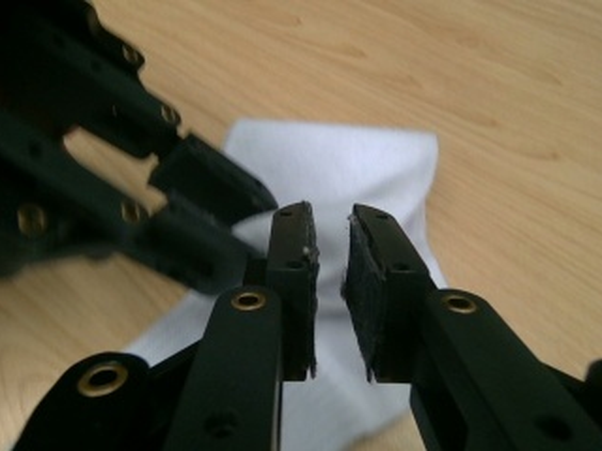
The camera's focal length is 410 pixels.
- quick q: point (81, 29) farther from cam than point (311, 85)?
- No.
- please estimate depth for point (401, 254)
- 0.074m.
- Point (221, 188) or point (279, 230): which one is farther away from the camera?
- Point (221, 188).
- Who's closer to the camera, point (213, 202) or point (230, 121)?
- Point (213, 202).
